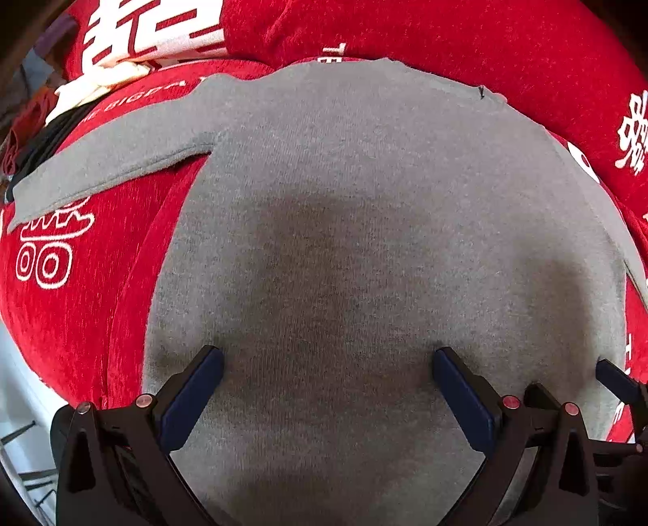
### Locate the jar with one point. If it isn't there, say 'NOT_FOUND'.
NOT_FOUND

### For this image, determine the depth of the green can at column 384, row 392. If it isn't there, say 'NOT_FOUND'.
NOT_FOUND

